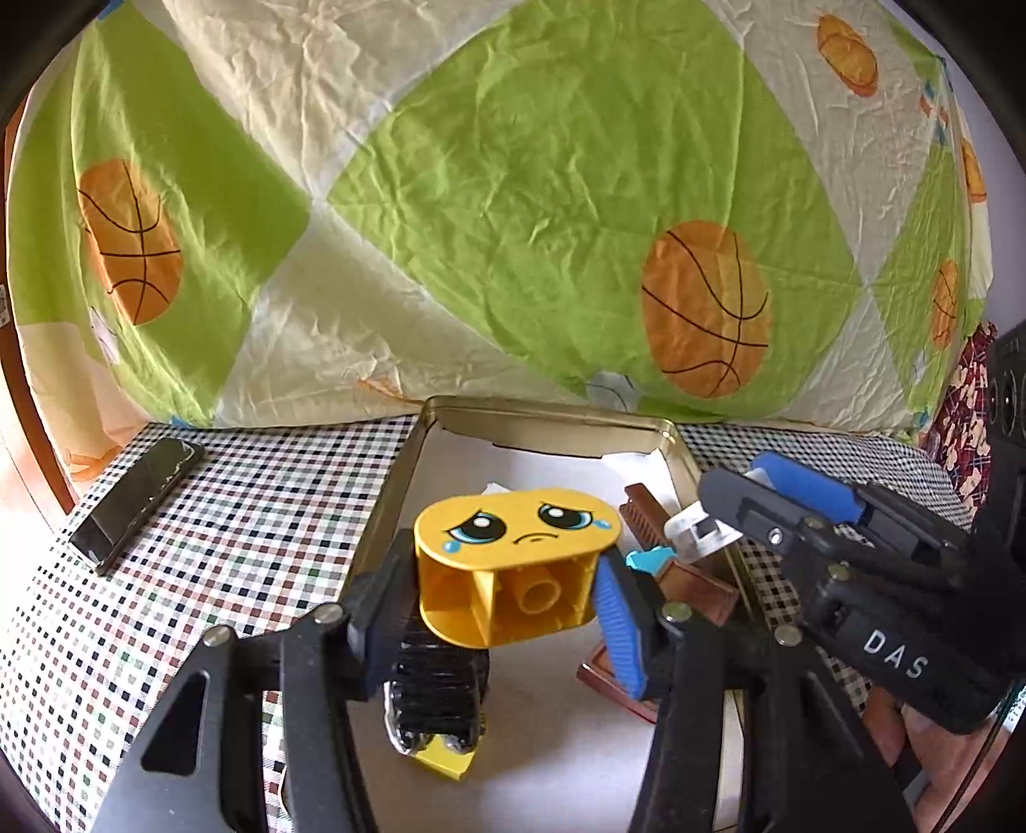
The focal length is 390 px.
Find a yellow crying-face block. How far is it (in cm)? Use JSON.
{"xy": [515, 564], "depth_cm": 9.4}
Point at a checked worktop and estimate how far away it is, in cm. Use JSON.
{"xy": [243, 513], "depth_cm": 23.8}
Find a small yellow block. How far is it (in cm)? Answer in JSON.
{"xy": [445, 760], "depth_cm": 10.6}
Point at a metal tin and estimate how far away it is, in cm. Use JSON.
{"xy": [551, 420], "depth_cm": 30.9}
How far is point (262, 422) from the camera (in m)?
0.306
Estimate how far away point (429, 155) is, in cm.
20.7
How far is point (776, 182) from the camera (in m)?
0.222
